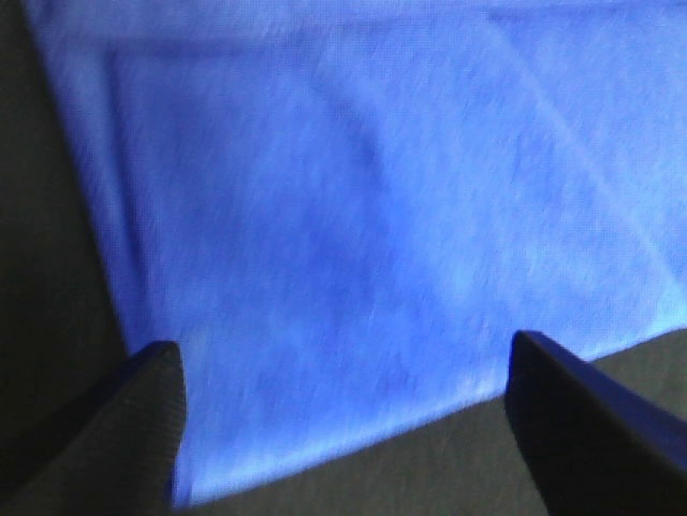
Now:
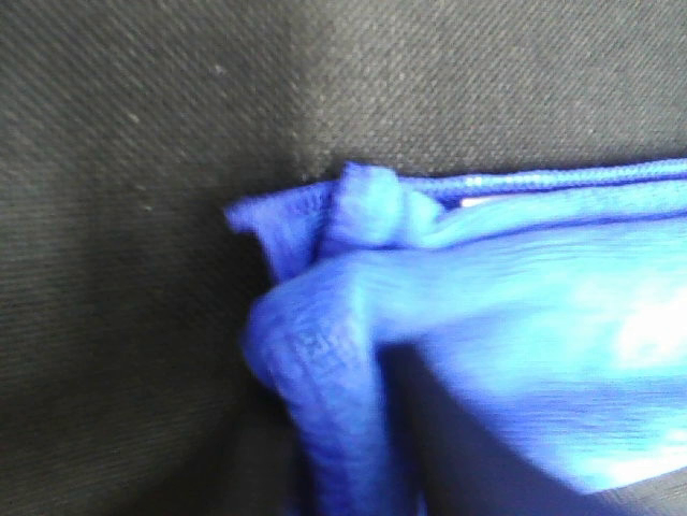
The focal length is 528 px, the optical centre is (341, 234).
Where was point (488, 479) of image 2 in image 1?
on the gripper
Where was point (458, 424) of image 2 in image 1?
on the gripper
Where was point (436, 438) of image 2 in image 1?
on the gripper
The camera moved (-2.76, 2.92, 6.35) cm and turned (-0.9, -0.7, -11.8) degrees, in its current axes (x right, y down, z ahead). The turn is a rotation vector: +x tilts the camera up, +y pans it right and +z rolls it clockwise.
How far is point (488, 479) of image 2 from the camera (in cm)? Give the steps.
In image 1: it moves with the camera, so can't triangulate
Depth by eye ~ 6.5 cm
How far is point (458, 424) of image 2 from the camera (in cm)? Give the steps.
In image 1: it moves with the camera, so can't triangulate
Depth by eye ~ 8.0 cm
